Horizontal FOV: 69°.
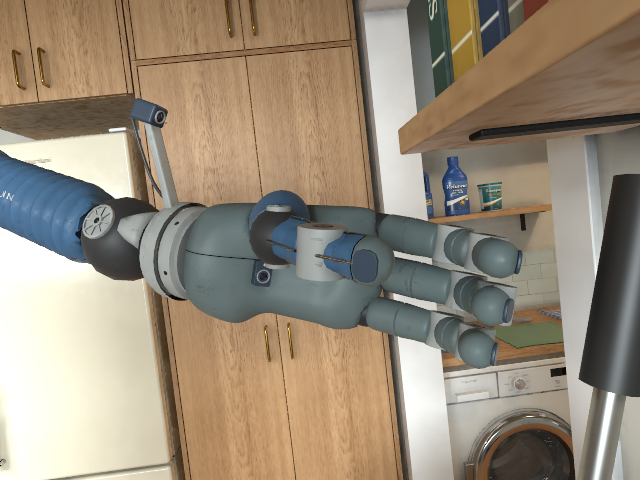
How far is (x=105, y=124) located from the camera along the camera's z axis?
80.44 inches

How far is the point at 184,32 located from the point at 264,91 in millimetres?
343

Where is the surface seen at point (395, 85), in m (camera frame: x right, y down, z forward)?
(0.250, -0.512, 1.548)

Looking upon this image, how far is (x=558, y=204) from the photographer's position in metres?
0.536

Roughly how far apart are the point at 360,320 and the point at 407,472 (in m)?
1.618

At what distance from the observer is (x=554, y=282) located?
2360 mm

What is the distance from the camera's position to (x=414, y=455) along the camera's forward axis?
1.609 m

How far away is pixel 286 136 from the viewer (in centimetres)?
167.6

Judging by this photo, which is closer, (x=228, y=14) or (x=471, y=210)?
(x=228, y=14)

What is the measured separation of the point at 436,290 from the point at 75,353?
5.215ft

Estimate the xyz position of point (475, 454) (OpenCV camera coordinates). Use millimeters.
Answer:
(583, 804, 1751)

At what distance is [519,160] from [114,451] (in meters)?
2.167

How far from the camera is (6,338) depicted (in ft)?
5.203

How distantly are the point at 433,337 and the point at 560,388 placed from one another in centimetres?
172.4

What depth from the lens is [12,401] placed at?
1596mm

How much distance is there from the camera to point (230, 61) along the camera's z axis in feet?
5.424

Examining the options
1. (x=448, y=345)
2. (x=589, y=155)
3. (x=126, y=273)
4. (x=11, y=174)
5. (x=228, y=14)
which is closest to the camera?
(x=448, y=345)

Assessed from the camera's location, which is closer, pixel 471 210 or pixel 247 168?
pixel 247 168

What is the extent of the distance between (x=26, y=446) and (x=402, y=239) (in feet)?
5.858

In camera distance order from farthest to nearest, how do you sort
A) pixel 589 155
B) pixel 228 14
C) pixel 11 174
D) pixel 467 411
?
1. pixel 467 411
2. pixel 228 14
3. pixel 11 174
4. pixel 589 155

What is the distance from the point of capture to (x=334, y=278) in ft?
0.855

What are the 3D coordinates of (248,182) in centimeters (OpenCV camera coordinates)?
(-25.7, -20.6, 167.6)

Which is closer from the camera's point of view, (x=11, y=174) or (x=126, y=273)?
(x=126, y=273)
